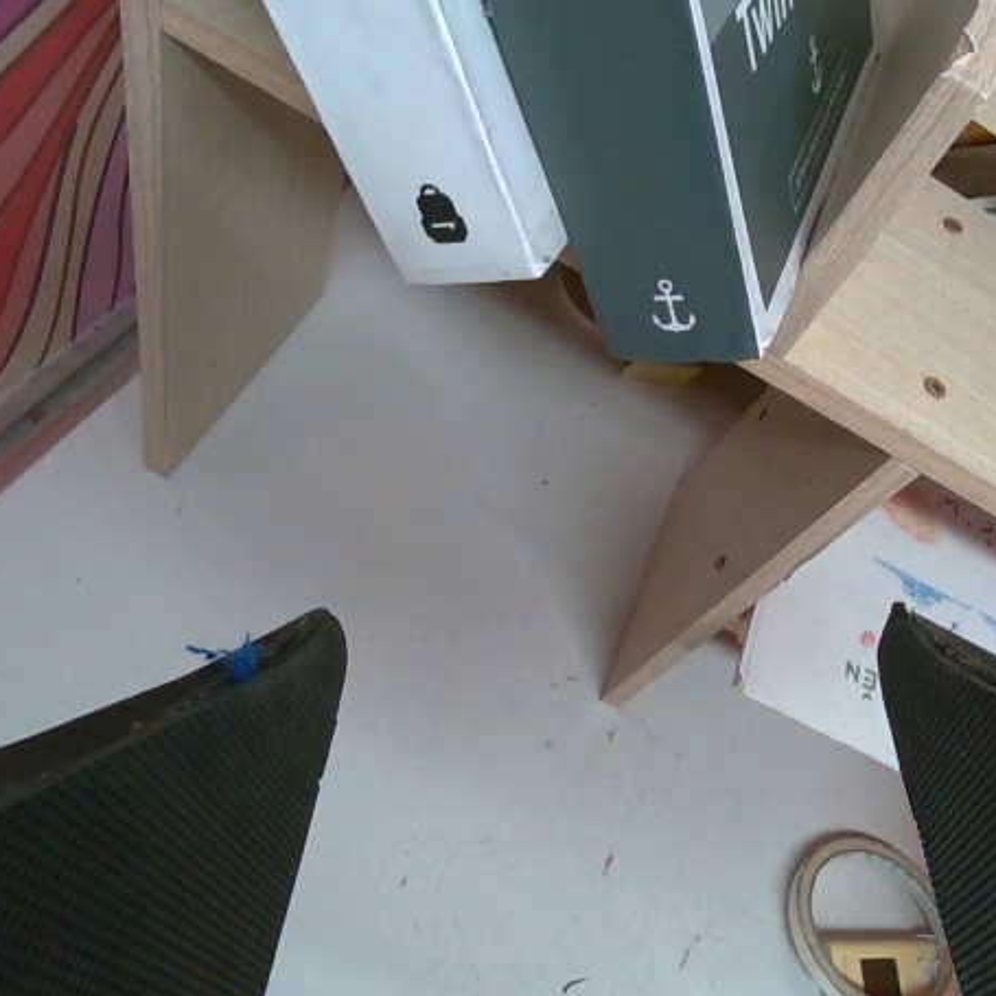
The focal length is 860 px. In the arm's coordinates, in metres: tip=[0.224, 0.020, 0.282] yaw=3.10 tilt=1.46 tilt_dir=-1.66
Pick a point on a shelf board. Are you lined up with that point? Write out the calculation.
Shelf board: at (233, 33)
Spot straight below the gripper: (353, 886)
Error right in the image ≈ -0.098 m
Error up in the image ≈ 0.160 m
Image right, in the arm's axes = (cos(yaw), sin(yaw)) = (cos(3.10), sin(3.10)) = (-0.999, 0.042)
Image up, in the arm's axes = (-sin(yaw), cos(yaw)) = (-0.042, -0.999)
Move = error right * image right + error up * image up = -0.098 * (-0.999, 0.042) + 0.160 * (-0.042, -0.999) = (0.091, -0.164) m
Target = tip + move = (0.224, 0.020) + (0.091, -0.164) = (0.315, -0.144) m
Distance to move = sqrt(0.091^2 + (-0.164)^2) = 0.188 m
Lined up (within 0.02 m)? 0.188 >= 0.02, so no
